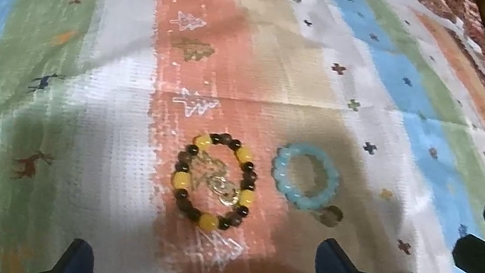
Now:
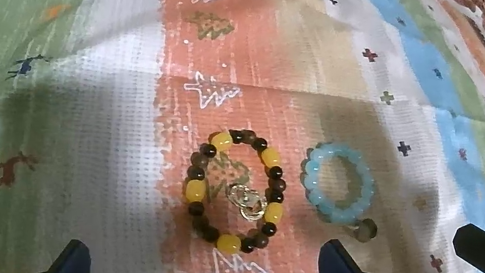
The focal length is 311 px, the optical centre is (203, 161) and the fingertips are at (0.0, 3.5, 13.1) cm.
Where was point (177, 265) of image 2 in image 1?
[166, 238]
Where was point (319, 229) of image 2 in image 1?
[288, 214]
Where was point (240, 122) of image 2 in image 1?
[219, 127]
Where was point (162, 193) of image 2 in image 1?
[154, 183]
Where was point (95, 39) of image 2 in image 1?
[100, 61]
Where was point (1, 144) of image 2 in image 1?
[23, 145]
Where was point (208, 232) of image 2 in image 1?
[191, 213]
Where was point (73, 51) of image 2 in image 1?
[83, 71]
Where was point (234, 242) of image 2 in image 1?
[213, 221]
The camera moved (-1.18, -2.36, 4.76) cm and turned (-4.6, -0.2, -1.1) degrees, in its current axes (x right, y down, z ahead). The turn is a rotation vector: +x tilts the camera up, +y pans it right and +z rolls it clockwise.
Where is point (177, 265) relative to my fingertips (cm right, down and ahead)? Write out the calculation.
In image 1: (166, 238)
Lens distortion: small
Without the rotation = (166, 238) rotated by (4.6, 0.2, 1.1) degrees = (166, 211)
Shift in y = 211 - 265 = -54 px
Pixels from centre = 211 - 161 = 50 px
Depth = (focal length * move down - pixels from centre * move ahead) / shift = (311 * (-2.36) - 50 * 4.76) / (-54) = (-733.96 - 238) / (-54) = -971.96 / (-54) = 18.0 cm
Right of the camera ≈ -1.6 cm
Down from the camera ≈ 6.2 cm
From the fingertips = (right, down, depth) - fingertips = (-1.6, 6.2, 18.0) - (0.0, 3.5, 13.1) = (-1.6, 2.7, 4.9) cm
Is that point where the fingertips would close? no
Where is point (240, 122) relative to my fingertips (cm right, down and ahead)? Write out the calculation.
In image 1: (219, 127)
Lens distortion: small
Without the rotation = (219, 127) rotated by (4.6, 0.2, 1.1) degrees = (221, 102)
Shift in y = 102 - 122 = -20 px
Pixels from centre = 102 - 161 = -59 px
Depth = (focal length * move down - pixels from centre * move ahead) / shift = (311 * (-2.36) - (-59) * 4.76) / (-20) = (-733.96 - (-280.84)) / (-20) = -453.12 / (-20) = 22.7 cm
Right of the camera = (x - centre x) * depth / focal length = (240 - 203) * 22.7 / 311 = 2.7 cm
Down from the camera = (y - centre y) * depth / focal length = (122 - 161) * 22.7 / 311 = -2.8 cm
From the fingertips = (right, down, depth) - fingertips = (2.7, -2.8, 22.7) - (0.0, 3.5, 13.1) = (2.7, -6.3, 9.6) cm
Is that point where the fingertips would close? no
